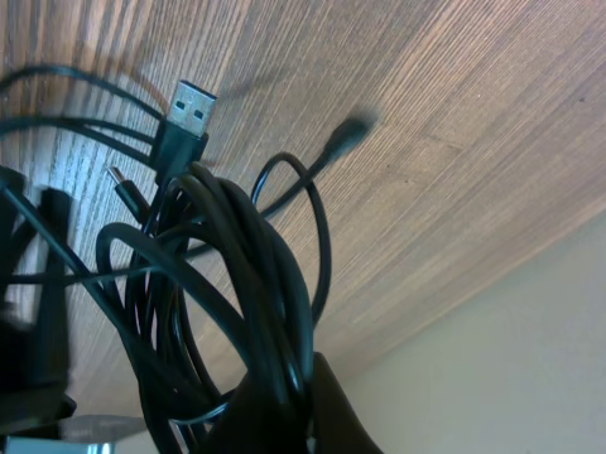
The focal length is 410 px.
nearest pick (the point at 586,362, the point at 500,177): The point at 500,177
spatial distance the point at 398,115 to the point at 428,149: 4.7cm
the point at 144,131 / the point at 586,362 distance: 53.8cm
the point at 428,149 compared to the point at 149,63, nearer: The point at 149,63
